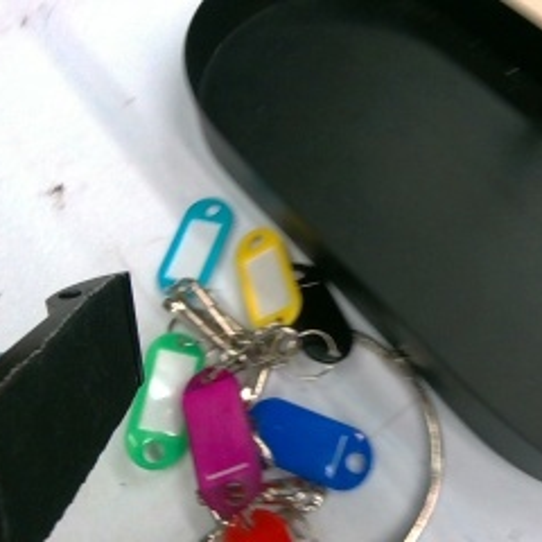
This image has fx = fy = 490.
The blue tag located at 319,448 width?
Answer:
22 millimetres
How much is the width of the magenta tag located at 213,407?
Answer:
19 millimetres
What's the end-to-end length of the blue tag located at 319,448?
Answer:
43 millimetres
If you measured the magenta tag located at 213,407 with a tape, what would you get along its longest side?
Answer:
48 millimetres
How far does the magenta tag located at 213,407 sit from the blue tag located at 319,448?
Answer:
39 millimetres
